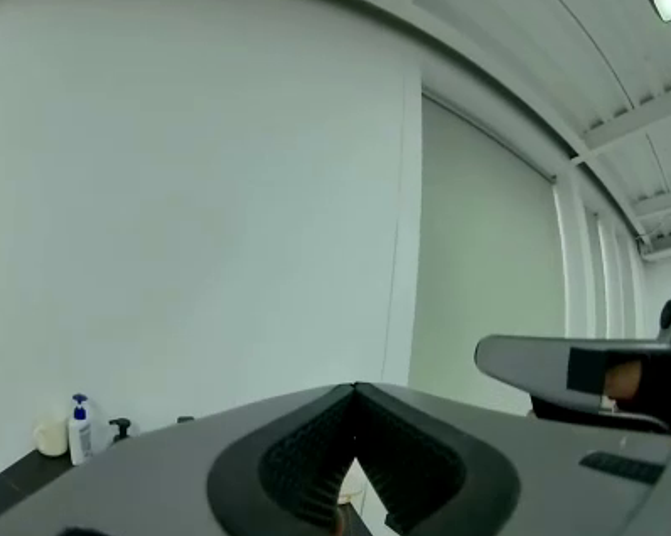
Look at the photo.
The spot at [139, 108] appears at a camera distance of 0.61m.
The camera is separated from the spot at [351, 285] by 0.73m.
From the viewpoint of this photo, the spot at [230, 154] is 0.68m away.
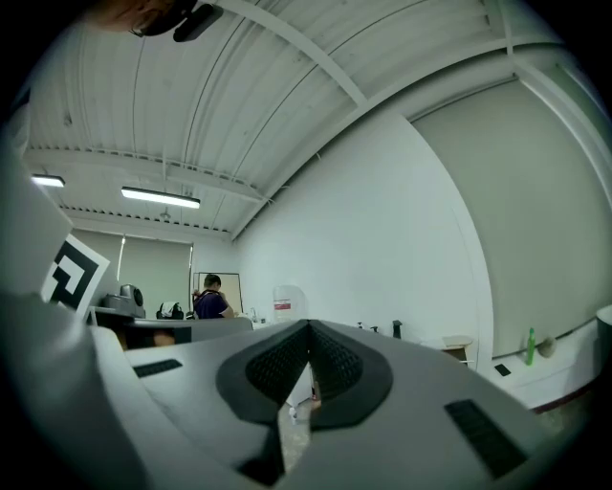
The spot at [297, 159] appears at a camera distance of 1.61m.
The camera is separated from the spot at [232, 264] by 3.43m.
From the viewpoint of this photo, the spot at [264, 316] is 2.14m away.
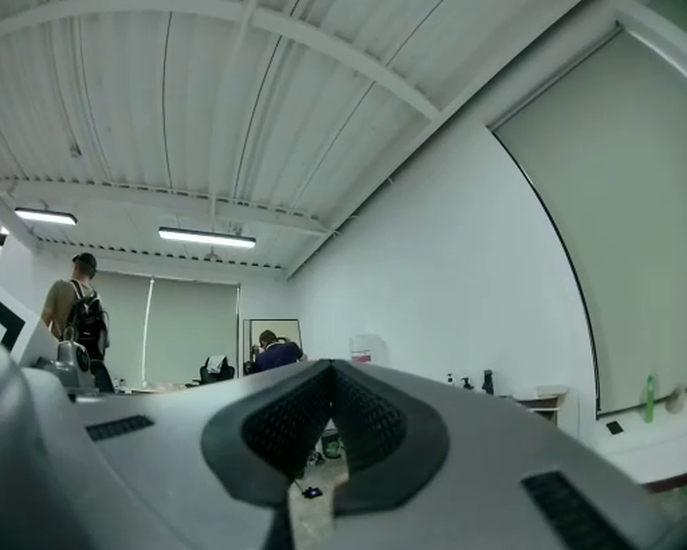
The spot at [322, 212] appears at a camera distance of 2.61m.
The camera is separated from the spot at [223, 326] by 3.57m.
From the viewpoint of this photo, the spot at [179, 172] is 1.54m away.
